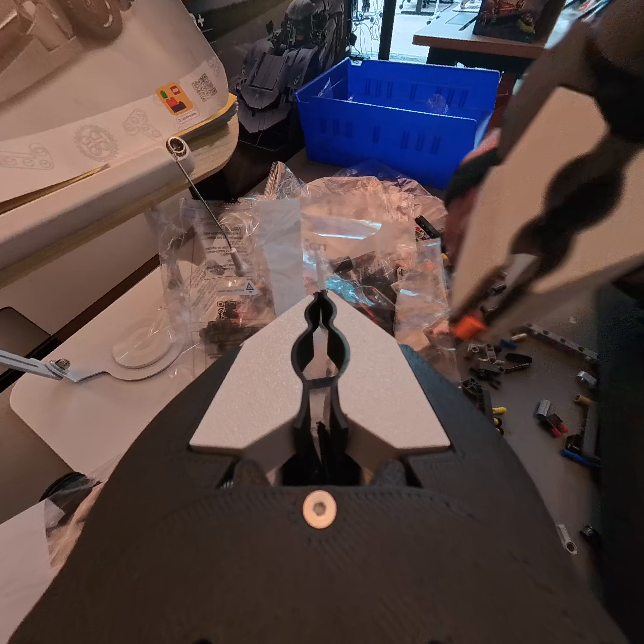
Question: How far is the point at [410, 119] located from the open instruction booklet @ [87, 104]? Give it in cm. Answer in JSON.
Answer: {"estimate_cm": 38.3}

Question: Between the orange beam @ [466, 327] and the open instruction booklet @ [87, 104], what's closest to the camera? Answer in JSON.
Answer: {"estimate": "orange beam"}

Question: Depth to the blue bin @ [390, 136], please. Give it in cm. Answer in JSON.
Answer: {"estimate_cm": 41.4}

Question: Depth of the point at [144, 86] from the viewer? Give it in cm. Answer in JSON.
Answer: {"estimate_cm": 16.9}

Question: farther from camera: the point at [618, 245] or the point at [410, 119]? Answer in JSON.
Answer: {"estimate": "point at [410, 119]"}

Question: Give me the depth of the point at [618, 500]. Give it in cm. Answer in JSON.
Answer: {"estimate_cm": 19.3}

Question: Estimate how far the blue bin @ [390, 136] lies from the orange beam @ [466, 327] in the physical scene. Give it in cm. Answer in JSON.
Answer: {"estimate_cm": 42.4}

